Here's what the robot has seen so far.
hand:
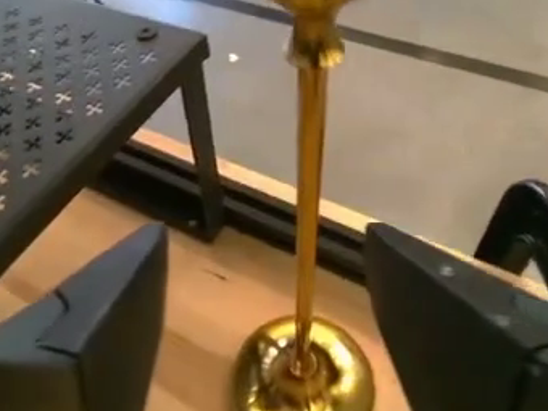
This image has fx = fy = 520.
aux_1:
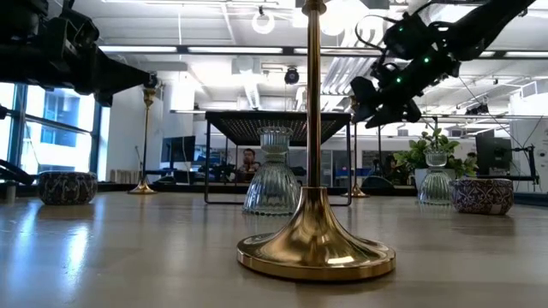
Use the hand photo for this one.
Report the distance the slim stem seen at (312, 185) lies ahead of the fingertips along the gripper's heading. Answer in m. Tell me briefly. Roughly 0.015 m ahead of the tips.
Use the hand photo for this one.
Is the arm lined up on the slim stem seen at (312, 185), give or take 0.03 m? Yep.
